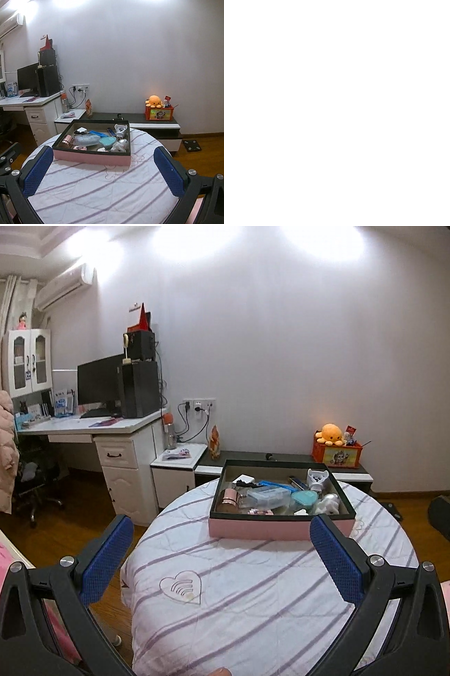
Tell which is farther away: the box at x=92, y=158 or the striped bench at x=97, y=198.
The box.
Tell which is farther away: point x=111, y=113 or point x=159, y=76.
Point x=111, y=113.
Tell which is farther away: point x=25, y=67 or point x=124, y=172.
Point x=25, y=67.
Tell which is farther away: point x=98, y=141 or point x=54, y=45.
Point x=54, y=45.
